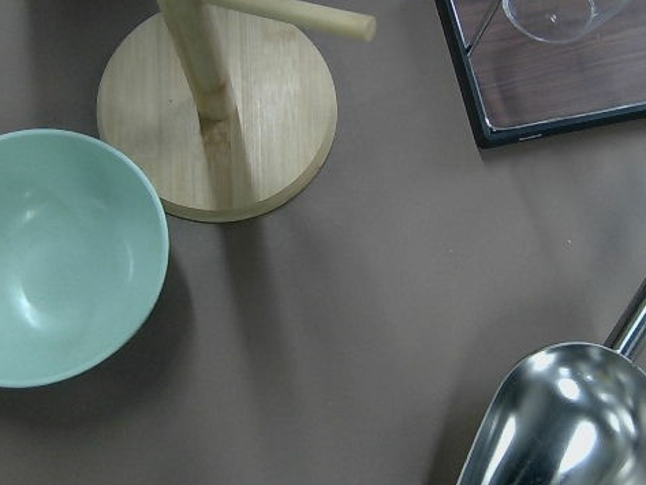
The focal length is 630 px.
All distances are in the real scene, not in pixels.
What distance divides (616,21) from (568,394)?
263 millimetres

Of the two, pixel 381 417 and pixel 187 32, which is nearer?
pixel 187 32

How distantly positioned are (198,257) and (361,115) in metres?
0.138

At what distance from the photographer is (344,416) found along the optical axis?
14.56 inches

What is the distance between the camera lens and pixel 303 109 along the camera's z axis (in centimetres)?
40.1

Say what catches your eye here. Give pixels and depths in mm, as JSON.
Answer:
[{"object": "wooden stand", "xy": [216, 105], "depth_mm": 375}]

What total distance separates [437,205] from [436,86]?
83 millimetres

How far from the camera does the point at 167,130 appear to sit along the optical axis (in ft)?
1.292

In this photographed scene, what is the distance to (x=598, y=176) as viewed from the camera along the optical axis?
40.9 centimetres

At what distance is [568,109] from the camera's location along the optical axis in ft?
1.355

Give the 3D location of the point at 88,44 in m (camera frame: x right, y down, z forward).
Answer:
(-0.152, -0.129, 0.415)

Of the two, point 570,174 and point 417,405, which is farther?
point 570,174

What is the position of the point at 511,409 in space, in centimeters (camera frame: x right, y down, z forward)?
(10.5, 9.3, 34.9)

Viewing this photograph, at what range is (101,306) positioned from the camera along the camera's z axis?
14.53 inches

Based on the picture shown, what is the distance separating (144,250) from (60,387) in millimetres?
92

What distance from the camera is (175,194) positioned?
38.6 cm

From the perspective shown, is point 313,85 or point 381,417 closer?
point 381,417

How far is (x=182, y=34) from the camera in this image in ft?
0.978
